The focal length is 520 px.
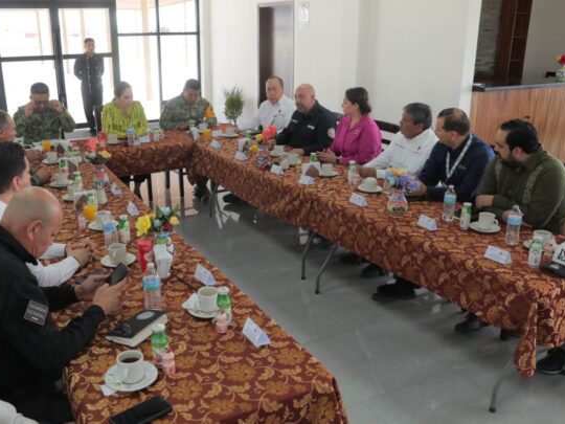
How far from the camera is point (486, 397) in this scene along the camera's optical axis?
258 centimetres

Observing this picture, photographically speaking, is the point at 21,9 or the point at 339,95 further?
the point at 21,9

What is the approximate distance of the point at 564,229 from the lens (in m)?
2.67

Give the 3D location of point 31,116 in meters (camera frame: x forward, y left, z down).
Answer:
(4.72, 2.35, -0.89)

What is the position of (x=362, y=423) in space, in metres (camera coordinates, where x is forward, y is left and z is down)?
(2.39, -0.36, 0.96)

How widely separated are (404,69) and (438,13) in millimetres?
698

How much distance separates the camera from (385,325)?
10.5ft

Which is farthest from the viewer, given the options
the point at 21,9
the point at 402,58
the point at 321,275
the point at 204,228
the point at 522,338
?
the point at 21,9

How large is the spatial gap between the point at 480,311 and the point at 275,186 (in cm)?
174

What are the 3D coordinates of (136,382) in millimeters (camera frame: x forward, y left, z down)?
(1515, 434, 507)

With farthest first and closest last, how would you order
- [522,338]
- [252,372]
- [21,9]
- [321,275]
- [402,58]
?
[21,9] > [402,58] > [321,275] > [522,338] > [252,372]

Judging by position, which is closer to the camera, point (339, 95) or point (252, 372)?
point (252, 372)

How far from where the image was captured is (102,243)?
2494mm

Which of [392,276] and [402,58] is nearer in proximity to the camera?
[392,276]

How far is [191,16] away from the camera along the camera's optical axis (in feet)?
30.7

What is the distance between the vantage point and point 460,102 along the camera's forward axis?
527 cm

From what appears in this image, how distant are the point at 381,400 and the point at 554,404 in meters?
0.81

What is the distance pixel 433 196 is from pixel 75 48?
24.6 ft

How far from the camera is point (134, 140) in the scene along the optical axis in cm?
471

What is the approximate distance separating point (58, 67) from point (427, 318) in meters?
7.49

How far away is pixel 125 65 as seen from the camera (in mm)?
9217

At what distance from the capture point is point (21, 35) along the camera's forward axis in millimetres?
8140

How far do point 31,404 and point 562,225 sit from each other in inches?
108
